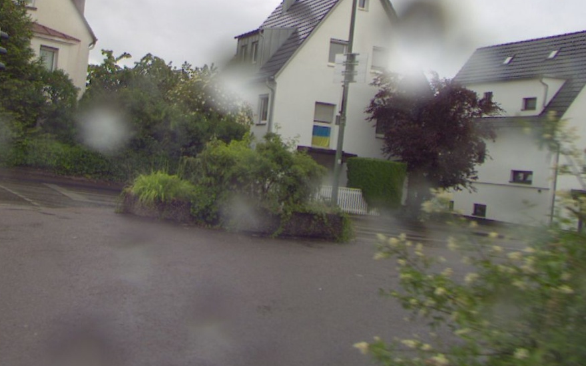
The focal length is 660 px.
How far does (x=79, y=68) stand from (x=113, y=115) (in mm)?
3955

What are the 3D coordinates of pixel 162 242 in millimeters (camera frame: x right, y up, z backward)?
(-1790, -797, -8952)

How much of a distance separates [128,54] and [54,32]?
494 inches

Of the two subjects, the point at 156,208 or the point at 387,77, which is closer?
the point at 156,208

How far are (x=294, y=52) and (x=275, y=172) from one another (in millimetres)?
19024

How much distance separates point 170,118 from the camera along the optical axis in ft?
80.1

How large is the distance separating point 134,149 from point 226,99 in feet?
16.4

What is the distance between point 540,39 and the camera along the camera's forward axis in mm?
44129

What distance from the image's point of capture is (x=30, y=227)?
8.53 metres

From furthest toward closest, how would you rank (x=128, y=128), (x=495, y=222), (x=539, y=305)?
(x=495, y=222) → (x=128, y=128) → (x=539, y=305)

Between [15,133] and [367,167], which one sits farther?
[367,167]

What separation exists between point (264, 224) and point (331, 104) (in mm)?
20107

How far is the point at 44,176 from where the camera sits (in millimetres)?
22815

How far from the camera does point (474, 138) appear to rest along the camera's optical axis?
29.7 metres

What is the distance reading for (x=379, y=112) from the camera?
3122 centimetres

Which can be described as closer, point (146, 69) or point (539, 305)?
point (539, 305)

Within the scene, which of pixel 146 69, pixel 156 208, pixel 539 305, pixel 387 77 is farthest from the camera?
pixel 146 69

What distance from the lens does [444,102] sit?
29.8 m

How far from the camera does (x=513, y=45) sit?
45736mm

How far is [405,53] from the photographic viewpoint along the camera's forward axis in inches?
1301

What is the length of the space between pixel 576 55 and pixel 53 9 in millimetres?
29379

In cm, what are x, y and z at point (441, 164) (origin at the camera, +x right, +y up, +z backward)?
(609, 81, -2952)

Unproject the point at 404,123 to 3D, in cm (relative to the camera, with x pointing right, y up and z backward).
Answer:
(467, 251, -2981)
